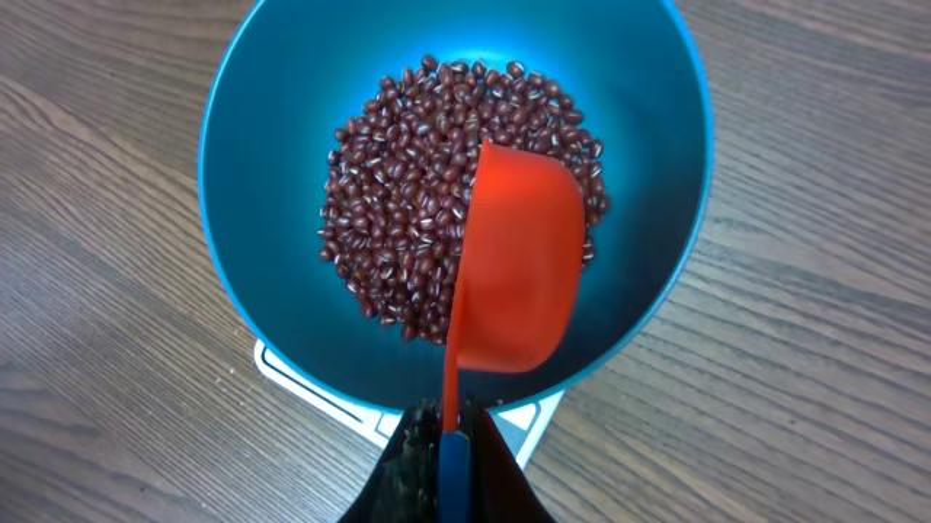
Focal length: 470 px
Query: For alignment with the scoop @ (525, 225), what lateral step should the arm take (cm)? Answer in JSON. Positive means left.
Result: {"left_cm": -1.5}
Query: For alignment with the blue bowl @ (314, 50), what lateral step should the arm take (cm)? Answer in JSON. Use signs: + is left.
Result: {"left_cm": 5.9}
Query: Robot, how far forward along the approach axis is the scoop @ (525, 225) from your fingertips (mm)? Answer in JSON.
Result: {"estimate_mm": 30}
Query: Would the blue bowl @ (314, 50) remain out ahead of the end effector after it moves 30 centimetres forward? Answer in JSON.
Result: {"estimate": false}
